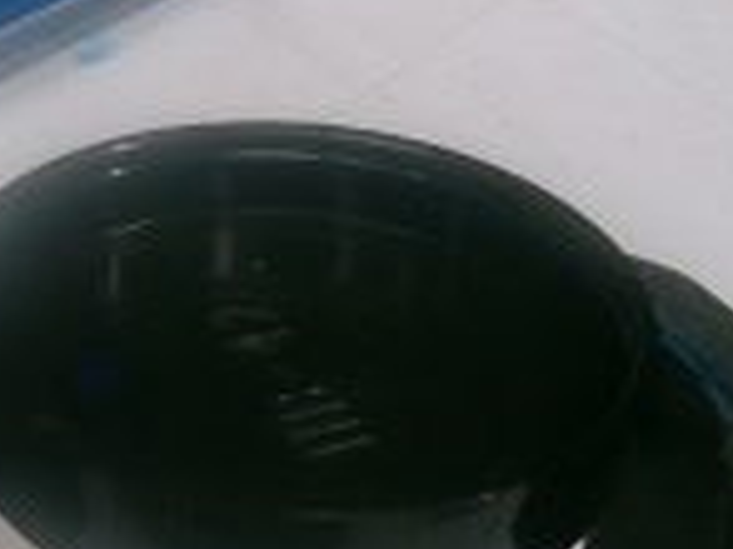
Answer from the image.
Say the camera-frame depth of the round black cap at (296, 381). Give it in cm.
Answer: 8.7 centimetres
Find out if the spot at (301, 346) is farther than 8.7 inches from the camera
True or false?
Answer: false
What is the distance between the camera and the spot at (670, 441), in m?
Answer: 0.076 metres
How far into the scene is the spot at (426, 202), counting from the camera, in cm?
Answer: 9.2 centimetres
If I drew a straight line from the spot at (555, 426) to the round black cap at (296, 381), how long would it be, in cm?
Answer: 2.0 centimetres
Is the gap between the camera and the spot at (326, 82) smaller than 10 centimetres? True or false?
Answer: false
